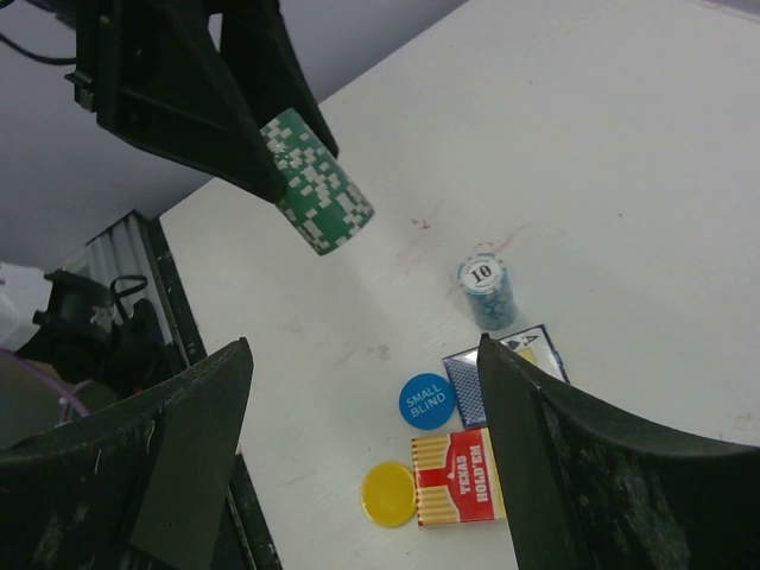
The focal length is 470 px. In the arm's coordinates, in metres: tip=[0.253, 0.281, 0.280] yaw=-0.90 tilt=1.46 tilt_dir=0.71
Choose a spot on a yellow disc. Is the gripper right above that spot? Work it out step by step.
Yellow disc: pixel (388, 501)
Going straight down, the gripper lands at: (480, 486)
Offset right in the image ≈ -0.077 m
Offset up in the image ≈ -0.003 m
Image right, in the arm's axes = (cos(yaw), sin(yaw)) = (cos(-0.90), sin(-0.90)) = (0.622, -0.783)
Image up, in the arm's axes = (-sin(yaw), cos(yaw)) = (0.783, 0.622)
Move = offset right × image right + offset up × image up = -0.077 × (0.622, -0.783) + (-0.003) × (0.783, 0.622) = (-0.050, 0.058) m
New position = tip + move = (0.253, 0.281) + (-0.050, 0.058) = (0.203, 0.339) m
Distance to move = √((-0.050)² + 0.058²) = 0.077 m
Lined up (within 0.02 m)? 0.077 ≥ 0.02, so no
